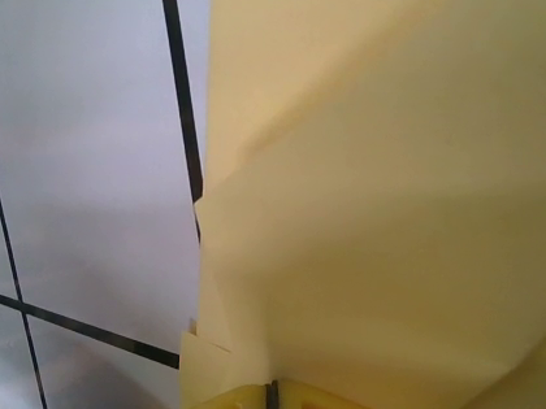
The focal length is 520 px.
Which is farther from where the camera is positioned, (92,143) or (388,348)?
(92,143)

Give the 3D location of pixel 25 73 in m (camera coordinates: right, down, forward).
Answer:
(-0.065, -0.034, 0.133)

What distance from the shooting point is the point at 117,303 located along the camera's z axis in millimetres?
127

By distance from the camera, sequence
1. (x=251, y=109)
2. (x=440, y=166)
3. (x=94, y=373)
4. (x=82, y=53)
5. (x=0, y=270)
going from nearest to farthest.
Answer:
(x=440, y=166), (x=251, y=109), (x=82, y=53), (x=94, y=373), (x=0, y=270)

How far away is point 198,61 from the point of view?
9.1 cm

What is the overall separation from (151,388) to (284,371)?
0.049 metres

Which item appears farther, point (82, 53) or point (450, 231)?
point (82, 53)

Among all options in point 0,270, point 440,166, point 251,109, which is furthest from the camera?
point 0,270

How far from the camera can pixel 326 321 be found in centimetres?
8.2

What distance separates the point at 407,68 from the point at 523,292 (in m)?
0.031

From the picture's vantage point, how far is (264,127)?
83mm

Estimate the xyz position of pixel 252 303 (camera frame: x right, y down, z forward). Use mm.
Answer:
(-4, 18, 93)

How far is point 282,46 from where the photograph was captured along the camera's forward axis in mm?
77

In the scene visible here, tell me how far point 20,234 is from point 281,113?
0.373 ft

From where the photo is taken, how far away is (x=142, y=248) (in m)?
0.114

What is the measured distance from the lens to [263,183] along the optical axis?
0.085 m

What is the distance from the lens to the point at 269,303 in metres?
0.090

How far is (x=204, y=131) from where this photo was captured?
9.3cm

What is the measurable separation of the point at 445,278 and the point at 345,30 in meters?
0.036

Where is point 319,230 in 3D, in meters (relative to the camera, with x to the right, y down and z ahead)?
(0.007, 0.004, 0.079)

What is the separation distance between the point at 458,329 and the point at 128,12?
3.24 inches

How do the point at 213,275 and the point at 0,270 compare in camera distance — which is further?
the point at 0,270
